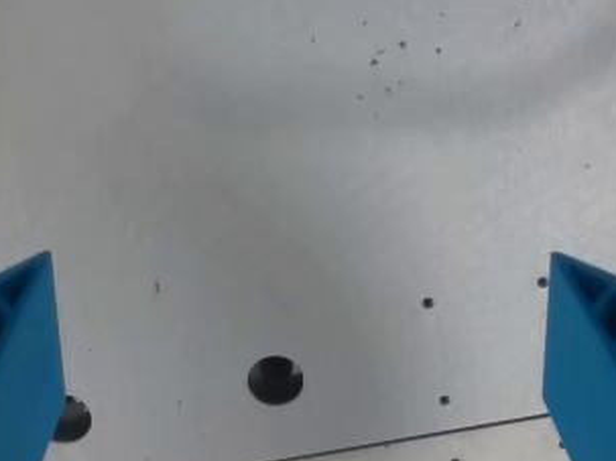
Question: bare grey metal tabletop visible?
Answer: yes

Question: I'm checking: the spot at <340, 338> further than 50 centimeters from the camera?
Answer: no

